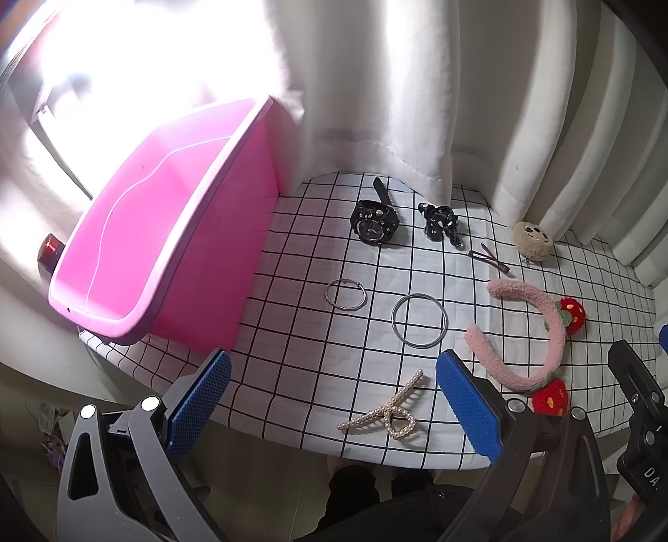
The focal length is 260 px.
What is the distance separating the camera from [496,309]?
303mm

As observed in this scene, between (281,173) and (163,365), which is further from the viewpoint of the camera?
(281,173)

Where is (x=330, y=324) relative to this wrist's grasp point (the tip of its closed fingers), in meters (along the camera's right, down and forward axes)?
(-0.006, 0.022, 0.189)

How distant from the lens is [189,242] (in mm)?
172

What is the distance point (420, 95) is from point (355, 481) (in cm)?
95.4

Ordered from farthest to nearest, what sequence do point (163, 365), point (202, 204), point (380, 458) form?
point (163, 365) > point (380, 458) > point (202, 204)

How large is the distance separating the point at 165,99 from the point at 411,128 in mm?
395

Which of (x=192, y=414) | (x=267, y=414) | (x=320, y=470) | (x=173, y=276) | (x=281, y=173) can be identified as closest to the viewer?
(x=192, y=414)

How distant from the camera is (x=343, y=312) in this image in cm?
32.6

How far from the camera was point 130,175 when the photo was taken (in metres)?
0.29

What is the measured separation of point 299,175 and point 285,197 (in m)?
0.05

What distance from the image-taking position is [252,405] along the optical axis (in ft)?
0.90

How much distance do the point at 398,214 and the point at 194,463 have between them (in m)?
1.28

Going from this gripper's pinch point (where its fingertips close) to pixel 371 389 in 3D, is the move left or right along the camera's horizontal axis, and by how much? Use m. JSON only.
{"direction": "right", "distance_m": 0.042}

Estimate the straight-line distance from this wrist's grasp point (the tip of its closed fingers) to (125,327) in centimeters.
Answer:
14.6

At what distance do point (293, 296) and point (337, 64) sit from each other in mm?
342

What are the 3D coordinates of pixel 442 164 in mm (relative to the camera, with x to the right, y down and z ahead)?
(149, -160, 310)

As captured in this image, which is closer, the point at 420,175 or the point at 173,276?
the point at 173,276

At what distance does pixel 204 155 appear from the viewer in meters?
0.38

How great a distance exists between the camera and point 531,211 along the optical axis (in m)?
0.35

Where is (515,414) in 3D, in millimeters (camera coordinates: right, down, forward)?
(58, 44, 59)

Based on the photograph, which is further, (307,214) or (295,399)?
(307,214)

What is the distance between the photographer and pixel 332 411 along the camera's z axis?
0.27 m

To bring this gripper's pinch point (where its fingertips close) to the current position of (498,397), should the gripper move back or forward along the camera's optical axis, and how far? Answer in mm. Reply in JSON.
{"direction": "back", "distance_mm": 61}

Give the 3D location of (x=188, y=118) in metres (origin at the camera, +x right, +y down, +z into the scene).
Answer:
(-0.242, -0.265, 0.311)

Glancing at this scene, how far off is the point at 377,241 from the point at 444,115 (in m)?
0.20

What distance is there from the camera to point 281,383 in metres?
0.29
